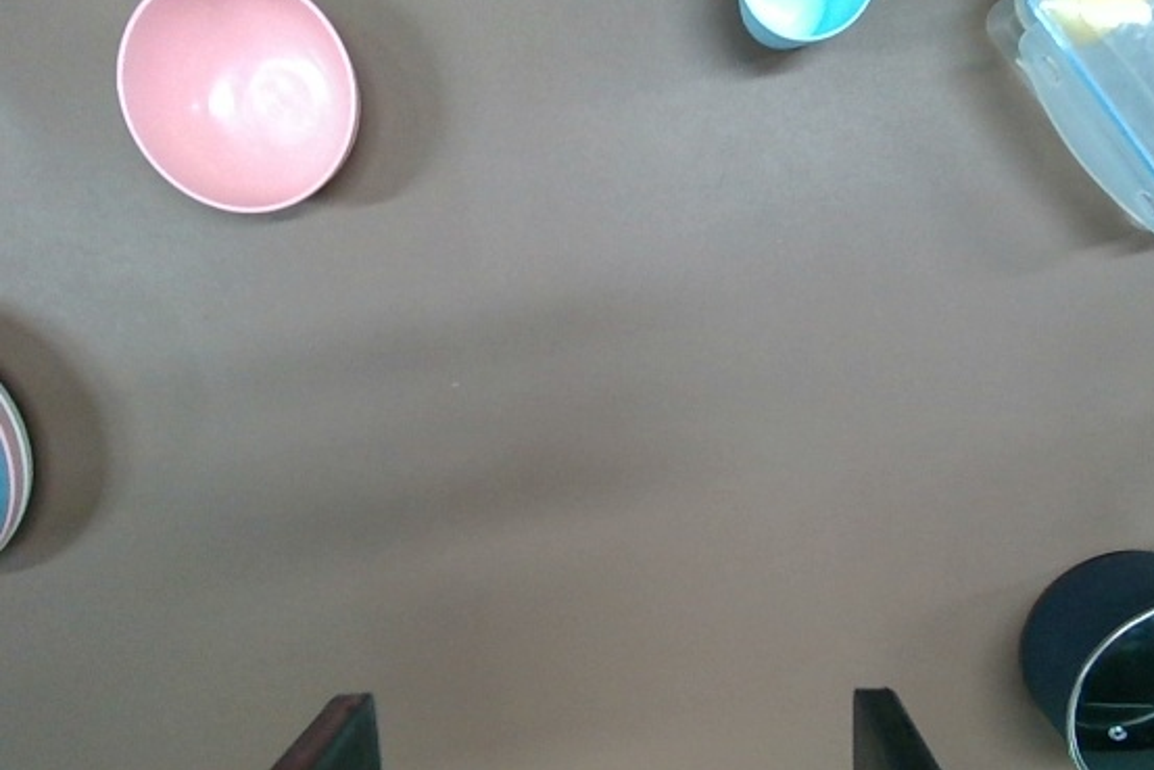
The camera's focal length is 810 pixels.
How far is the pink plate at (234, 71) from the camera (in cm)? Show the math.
True size ~ 13.5 cm
Edge pixels: (156, 169), (315, 9)
Apparent size = sqrt((315 - 156)**2 + (169 - 9)**2) = 226 px
Depth = focal length * true size / apparent size = 810 * 13.5 / 226 = 48.4 cm
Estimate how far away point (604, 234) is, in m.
0.542
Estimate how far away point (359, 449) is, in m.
0.572
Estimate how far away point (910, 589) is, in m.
0.611
